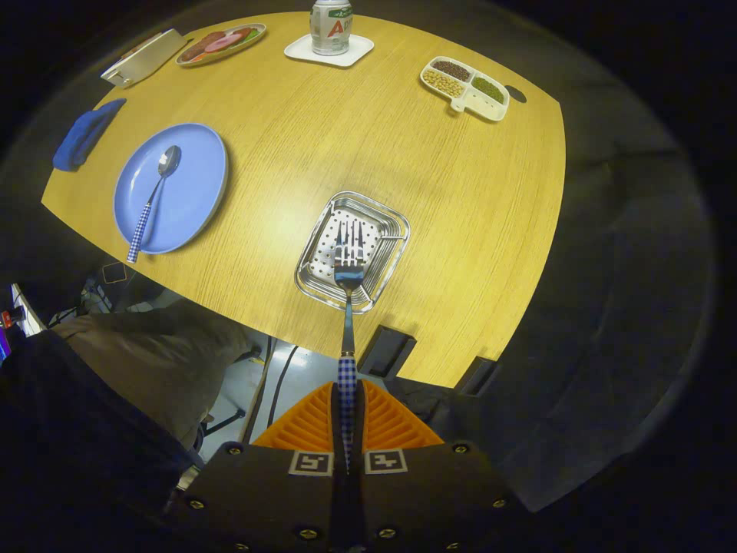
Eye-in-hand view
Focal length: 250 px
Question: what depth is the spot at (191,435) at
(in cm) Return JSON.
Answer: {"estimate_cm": 23.9}

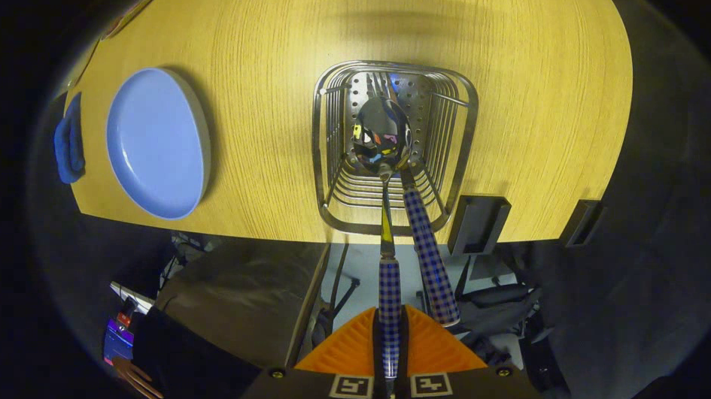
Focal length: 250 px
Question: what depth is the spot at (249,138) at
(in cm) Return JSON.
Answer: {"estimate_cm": 23.1}

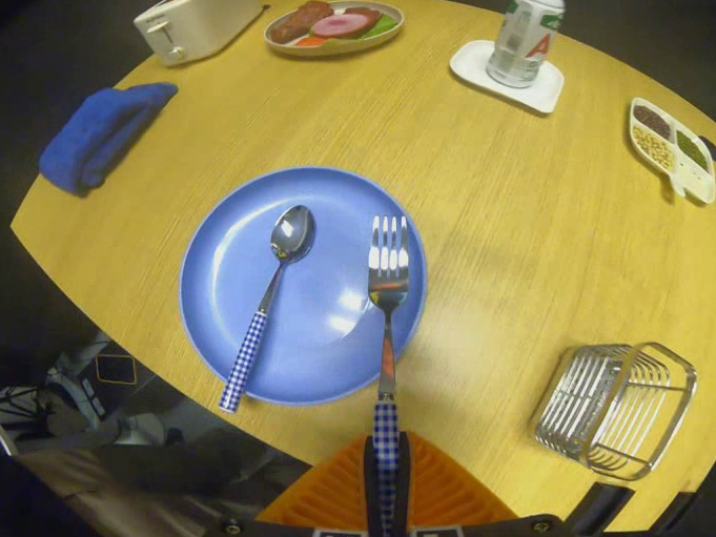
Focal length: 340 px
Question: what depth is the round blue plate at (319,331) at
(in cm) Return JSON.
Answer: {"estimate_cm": 26.8}

